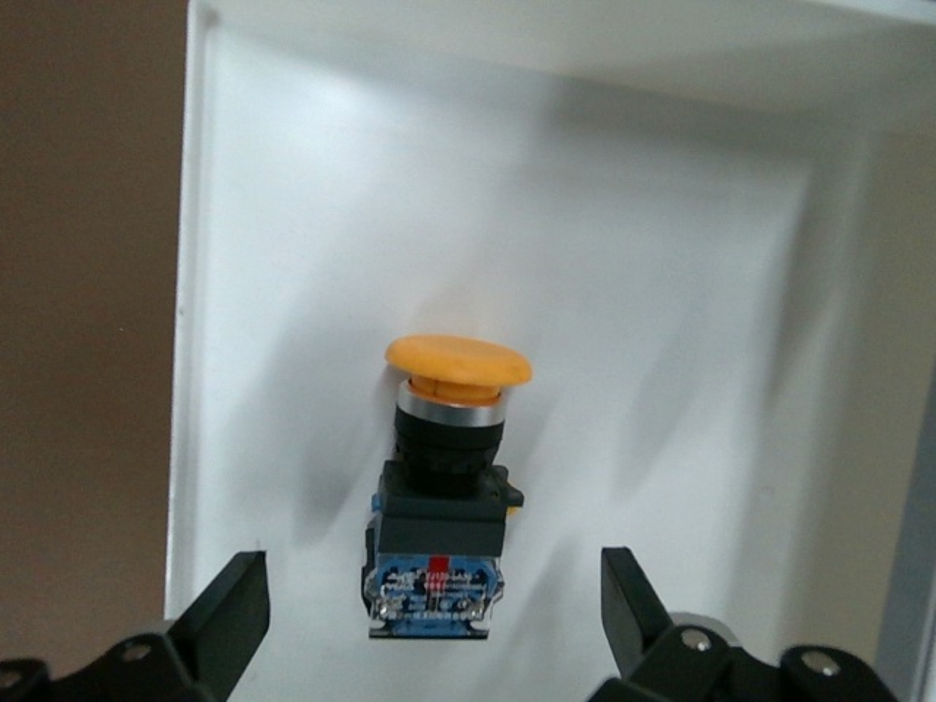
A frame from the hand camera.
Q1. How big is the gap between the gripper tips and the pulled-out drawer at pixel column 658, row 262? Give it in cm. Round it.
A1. 12cm.

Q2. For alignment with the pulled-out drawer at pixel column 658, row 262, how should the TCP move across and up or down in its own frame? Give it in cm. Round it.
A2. Right: 7cm, then up: 9cm.

